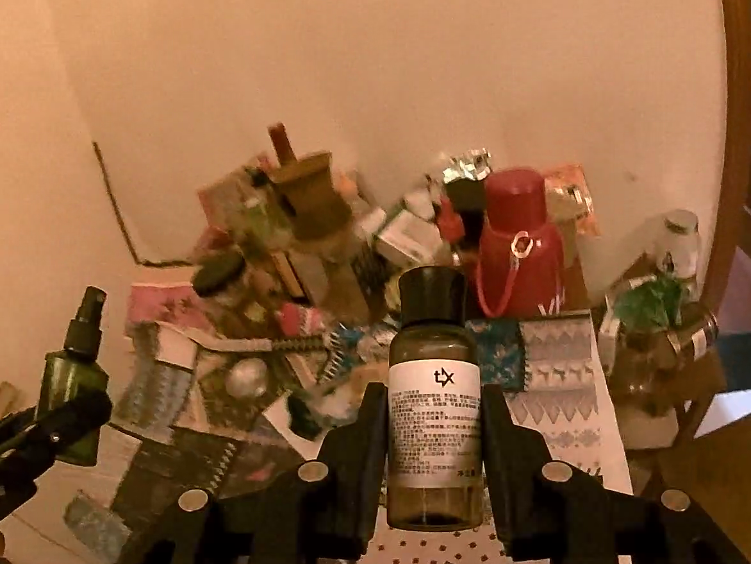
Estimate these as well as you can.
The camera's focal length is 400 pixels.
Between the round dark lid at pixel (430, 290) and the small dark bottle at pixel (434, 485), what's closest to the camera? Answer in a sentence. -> Of the round dark lid at pixel (430, 290) and the small dark bottle at pixel (434, 485), nearest the camera position is the small dark bottle.
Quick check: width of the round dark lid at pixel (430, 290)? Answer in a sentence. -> The span of the round dark lid at pixel (430, 290) from edge to edge is 2.0 cm.
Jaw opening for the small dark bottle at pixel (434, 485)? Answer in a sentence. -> The real width of the small dark bottle at pixel (434, 485) is roughly 2.5 cm.
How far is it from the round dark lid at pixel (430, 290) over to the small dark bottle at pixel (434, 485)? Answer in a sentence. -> Taking depth into account, the round dark lid at pixel (430, 290) and the small dark bottle at pixel (434, 485) are 5.6 cm apart.
